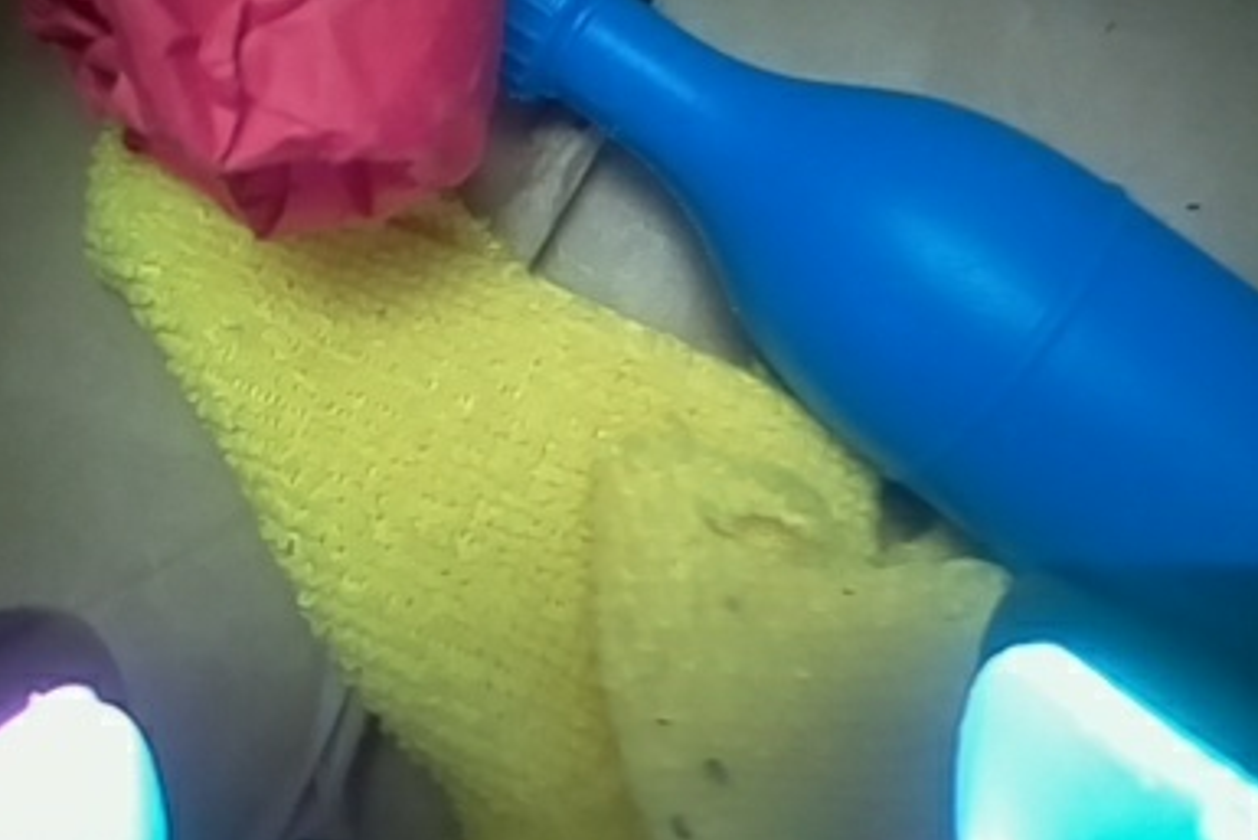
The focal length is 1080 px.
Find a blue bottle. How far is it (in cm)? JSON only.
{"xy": [962, 299], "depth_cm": 8.4}
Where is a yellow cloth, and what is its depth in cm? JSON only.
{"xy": [410, 403], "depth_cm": 10.1}
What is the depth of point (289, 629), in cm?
11.4
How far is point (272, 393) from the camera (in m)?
0.10
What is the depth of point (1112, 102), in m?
0.11
